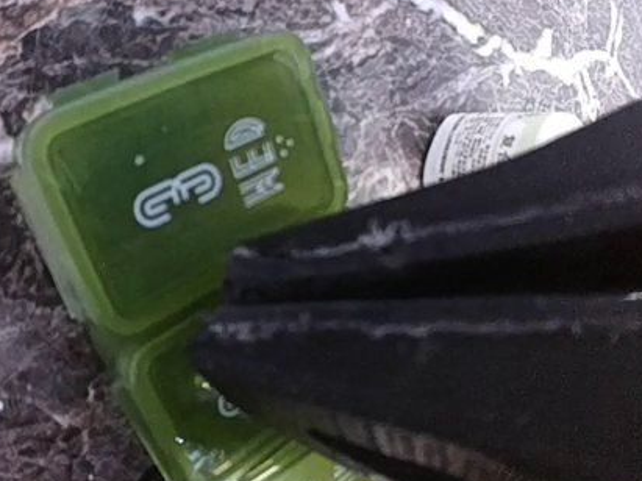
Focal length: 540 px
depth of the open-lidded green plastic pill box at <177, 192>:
6 centimeters.
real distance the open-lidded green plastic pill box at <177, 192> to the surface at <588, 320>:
5 centimeters.
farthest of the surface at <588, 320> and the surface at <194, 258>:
The surface at <194, 258>.
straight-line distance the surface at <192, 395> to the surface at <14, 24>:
6 centimeters.
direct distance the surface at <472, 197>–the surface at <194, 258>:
3 centimeters.
